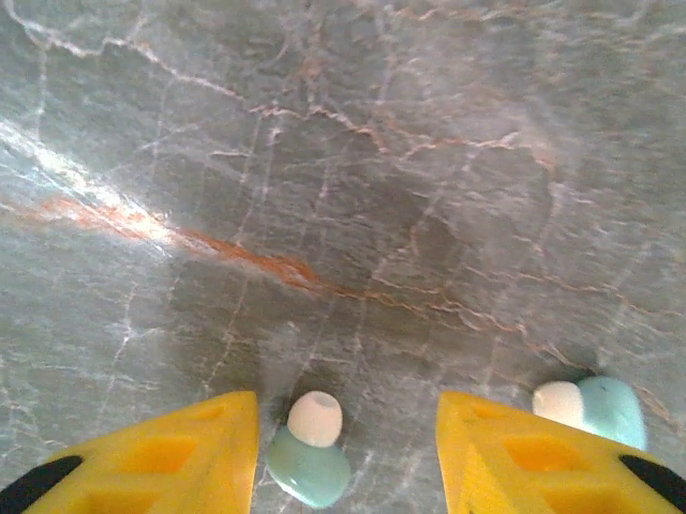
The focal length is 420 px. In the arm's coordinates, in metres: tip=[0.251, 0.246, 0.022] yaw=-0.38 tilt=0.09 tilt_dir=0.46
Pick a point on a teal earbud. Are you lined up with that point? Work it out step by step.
Teal earbud: at (309, 455)
Where the gripper would land: (347, 388)
Error right in the picture ≈ -0.009 m
Error up in the picture ≈ -0.012 m
Picture right, in the arm's axes = (cos(yaw), sin(yaw)) = (cos(-0.38), sin(-0.38)) = (0.929, -0.371)
Picture up, in the arm's axes = (-sin(yaw), cos(yaw)) = (0.371, 0.929)
Move = error right × picture right + error up × picture up = -0.009 × (0.929, -0.371) + (-0.012) × (0.371, 0.929) = (-0.013, -0.008) m
Target = tip + move = (0.251, 0.246) + (-0.013, -0.008) = (0.238, 0.238) m
Distance to move = √((-0.013)² + (-0.008)²) = 0.015 m
Lined up (within 0.02 m)? 0.015 < 0.02, so yes
